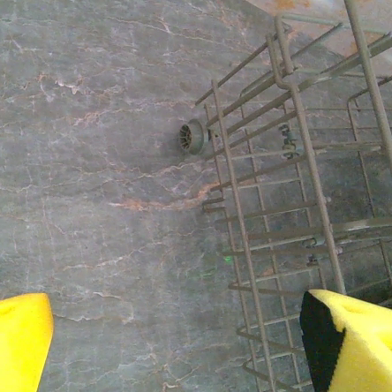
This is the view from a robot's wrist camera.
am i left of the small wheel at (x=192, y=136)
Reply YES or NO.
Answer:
YES
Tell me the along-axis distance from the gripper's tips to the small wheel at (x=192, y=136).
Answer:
approx. 9.7 inches
